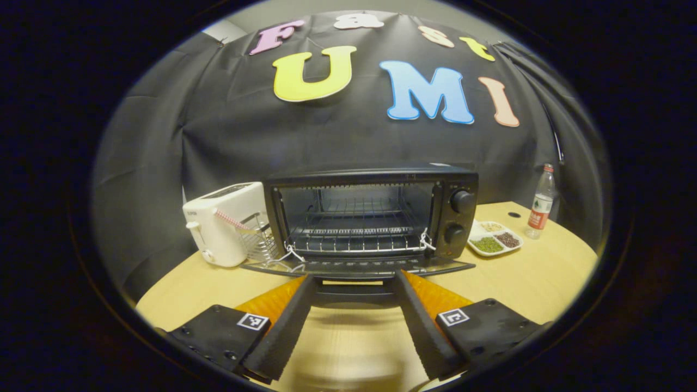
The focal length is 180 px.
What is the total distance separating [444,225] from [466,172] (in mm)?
105

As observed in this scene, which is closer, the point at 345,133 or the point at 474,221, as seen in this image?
the point at 474,221

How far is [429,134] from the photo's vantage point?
1.711 ft

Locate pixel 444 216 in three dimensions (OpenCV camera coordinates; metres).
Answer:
(0.157, 0.033, 0.255)

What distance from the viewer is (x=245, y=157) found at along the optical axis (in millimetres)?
563

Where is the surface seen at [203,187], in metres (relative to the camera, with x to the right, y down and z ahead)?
(-0.672, -0.061, 0.592)

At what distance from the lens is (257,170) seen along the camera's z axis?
57.9 cm

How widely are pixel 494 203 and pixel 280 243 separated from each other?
2.706 feet

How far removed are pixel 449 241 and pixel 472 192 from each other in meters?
0.103

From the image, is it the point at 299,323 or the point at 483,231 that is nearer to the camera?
the point at 299,323

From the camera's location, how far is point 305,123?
1.735 feet

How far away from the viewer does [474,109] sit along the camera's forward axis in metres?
0.476

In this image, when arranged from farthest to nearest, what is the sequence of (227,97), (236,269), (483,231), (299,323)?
1. (227,97)
2. (483,231)
3. (236,269)
4. (299,323)

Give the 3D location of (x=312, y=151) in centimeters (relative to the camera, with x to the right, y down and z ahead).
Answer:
(-12.4, -18.2, 55.7)

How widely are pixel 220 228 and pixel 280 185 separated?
0.184 meters

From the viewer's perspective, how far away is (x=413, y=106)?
501 millimetres

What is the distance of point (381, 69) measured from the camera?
46.2 cm

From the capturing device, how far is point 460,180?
0.230 m

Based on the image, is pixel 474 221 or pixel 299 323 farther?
pixel 474 221

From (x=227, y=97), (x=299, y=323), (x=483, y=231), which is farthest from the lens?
(x=227, y=97)

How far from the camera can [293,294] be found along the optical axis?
107 mm

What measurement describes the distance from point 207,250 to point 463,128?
902mm

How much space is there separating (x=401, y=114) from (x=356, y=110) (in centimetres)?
15.1
